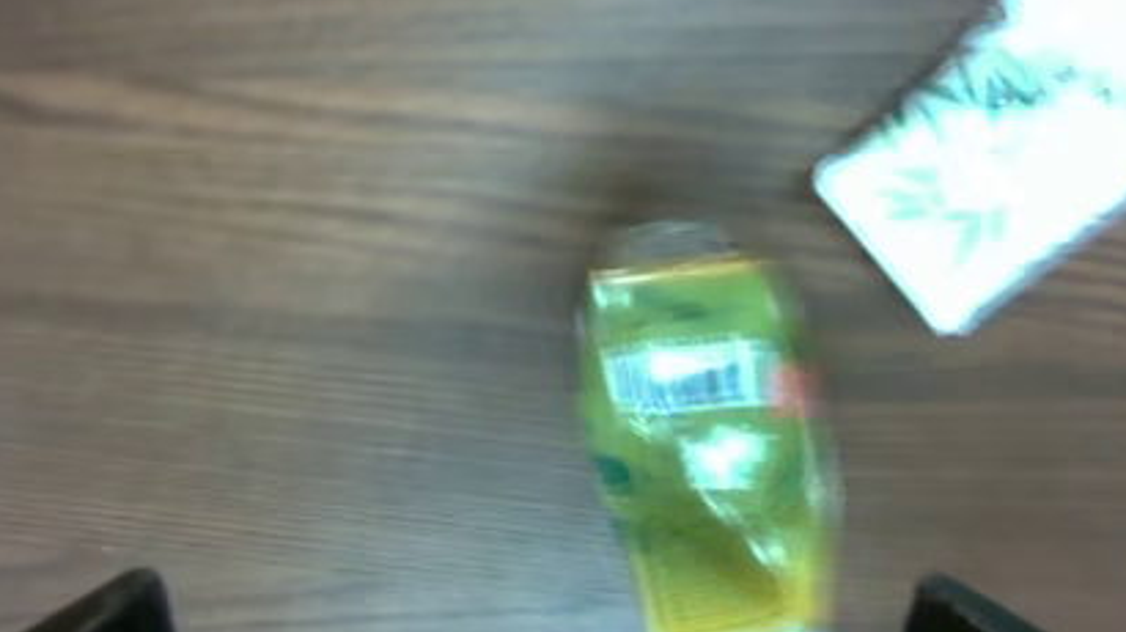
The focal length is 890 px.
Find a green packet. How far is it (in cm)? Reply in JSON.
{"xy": [720, 493], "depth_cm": 22.4}
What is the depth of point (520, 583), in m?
0.297
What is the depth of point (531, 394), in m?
0.285
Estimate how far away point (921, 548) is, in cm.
28.2
